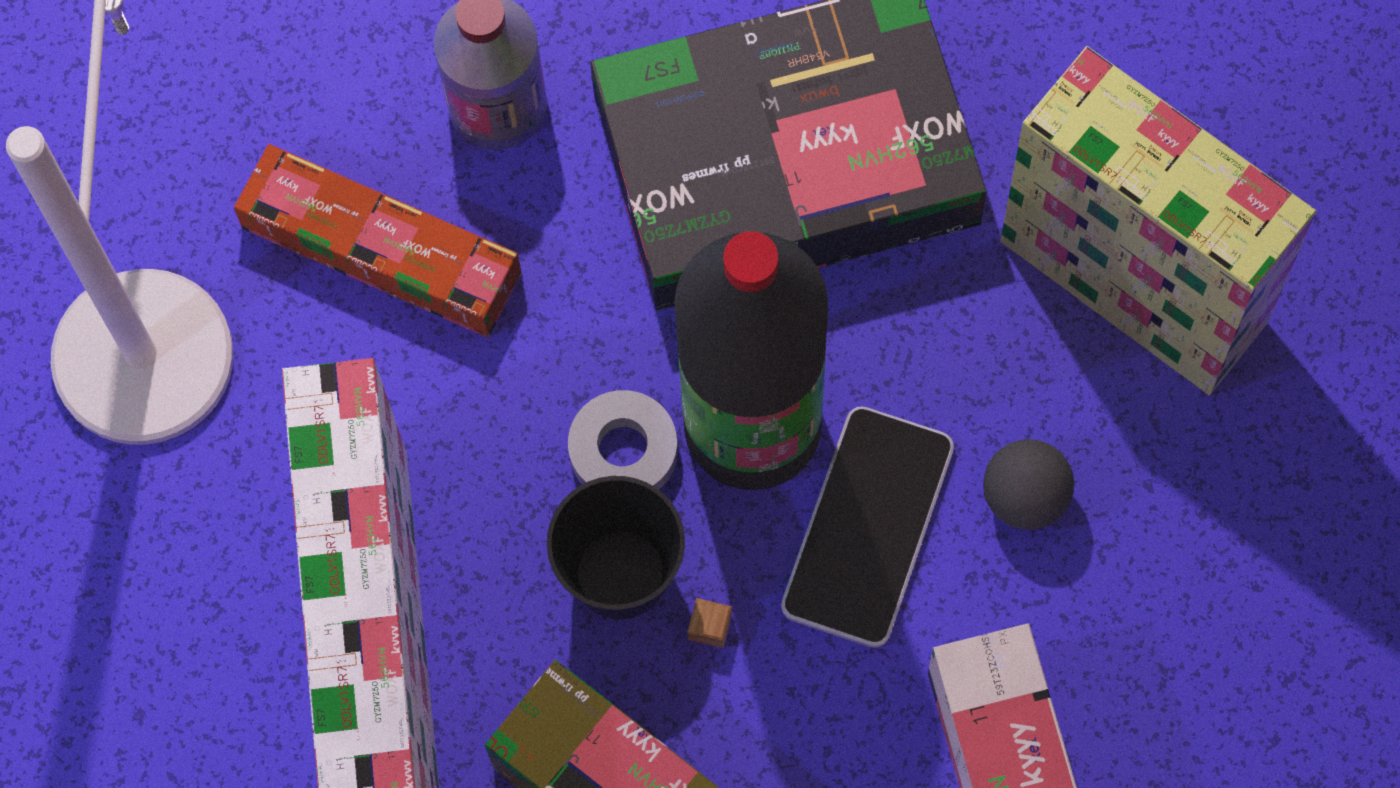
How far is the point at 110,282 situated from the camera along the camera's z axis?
80.04 inches

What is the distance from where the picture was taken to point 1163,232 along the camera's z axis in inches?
78.73

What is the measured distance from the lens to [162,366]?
2175 mm

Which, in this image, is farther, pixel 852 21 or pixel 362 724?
pixel 852 21

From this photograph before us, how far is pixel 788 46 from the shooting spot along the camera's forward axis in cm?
218.3

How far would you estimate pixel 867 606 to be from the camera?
2.125 metres

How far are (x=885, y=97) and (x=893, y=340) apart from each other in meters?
0.156

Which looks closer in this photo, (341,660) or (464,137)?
(341,660)

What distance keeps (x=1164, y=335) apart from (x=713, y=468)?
29.5 cm

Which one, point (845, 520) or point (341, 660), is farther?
point (845, 520)

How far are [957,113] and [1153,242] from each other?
0.652 ft

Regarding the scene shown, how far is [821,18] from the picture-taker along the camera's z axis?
2.188 metres

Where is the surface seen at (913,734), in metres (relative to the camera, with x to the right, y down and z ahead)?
(0.132, 0.211, 2.108)

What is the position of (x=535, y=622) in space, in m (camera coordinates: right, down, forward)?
(-0.103, 0.143, 2.134)

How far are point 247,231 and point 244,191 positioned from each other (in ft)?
0.138

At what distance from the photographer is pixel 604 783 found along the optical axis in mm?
2028

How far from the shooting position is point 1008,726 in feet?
6.672

